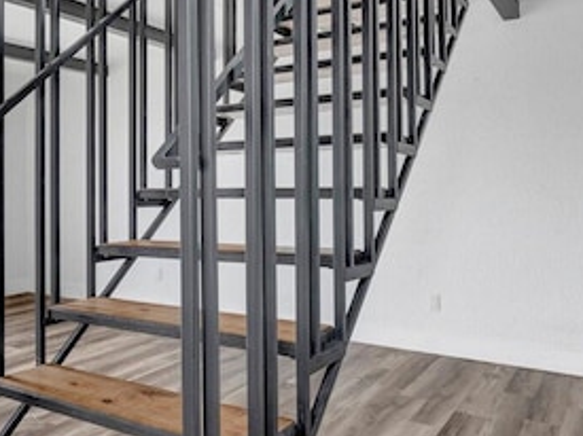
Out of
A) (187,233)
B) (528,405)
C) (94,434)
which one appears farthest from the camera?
(528,405)

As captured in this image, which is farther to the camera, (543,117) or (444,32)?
(543,117)

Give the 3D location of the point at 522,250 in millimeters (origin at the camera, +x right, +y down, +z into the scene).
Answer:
(1382, 187, 4396)

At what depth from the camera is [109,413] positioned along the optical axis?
1551 millimetres

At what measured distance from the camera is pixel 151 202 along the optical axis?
7.09 feet

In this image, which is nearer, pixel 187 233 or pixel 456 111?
pixel 187 233

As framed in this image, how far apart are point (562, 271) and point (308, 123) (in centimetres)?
326

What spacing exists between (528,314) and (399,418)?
1380 mm

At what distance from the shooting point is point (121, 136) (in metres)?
6.21

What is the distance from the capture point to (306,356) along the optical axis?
4.99 feet

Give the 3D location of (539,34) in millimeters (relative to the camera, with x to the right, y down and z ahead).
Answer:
(1485, -1145, 4304)

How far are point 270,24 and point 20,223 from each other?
608 centimetres

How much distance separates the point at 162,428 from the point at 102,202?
1037 mm

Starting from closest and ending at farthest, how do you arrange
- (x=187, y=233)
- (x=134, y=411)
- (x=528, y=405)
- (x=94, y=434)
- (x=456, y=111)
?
(x=187, y=233)
(x=134, y=411)
(x=94, y=434)
(x=528, y=405)
(x=456, y=111)

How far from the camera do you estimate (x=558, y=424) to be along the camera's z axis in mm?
3468

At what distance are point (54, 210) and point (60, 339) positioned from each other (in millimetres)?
3202

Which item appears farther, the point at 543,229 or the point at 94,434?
the point at 543,229

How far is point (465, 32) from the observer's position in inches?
177

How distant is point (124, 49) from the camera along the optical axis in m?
5.91

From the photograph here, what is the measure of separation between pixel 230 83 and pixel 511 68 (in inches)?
91.1

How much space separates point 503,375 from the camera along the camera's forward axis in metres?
4.23

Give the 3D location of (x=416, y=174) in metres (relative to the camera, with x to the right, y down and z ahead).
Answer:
(0.81, -0.31, 4.63)

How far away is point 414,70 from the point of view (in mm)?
2393
